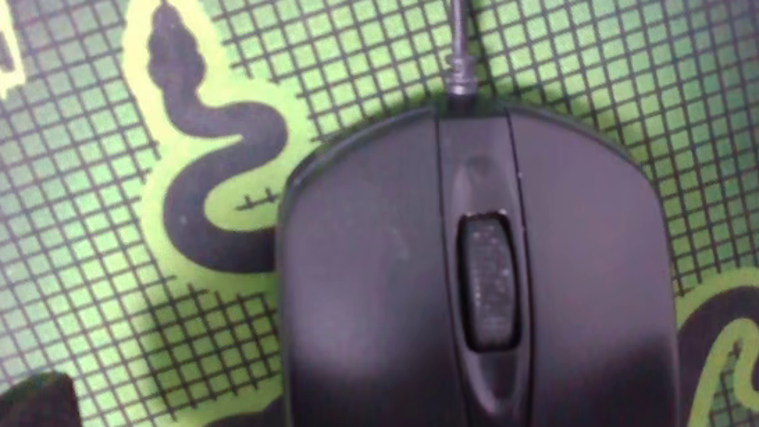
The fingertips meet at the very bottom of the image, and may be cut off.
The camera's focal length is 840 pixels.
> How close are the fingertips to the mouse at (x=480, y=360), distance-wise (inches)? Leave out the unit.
0.5
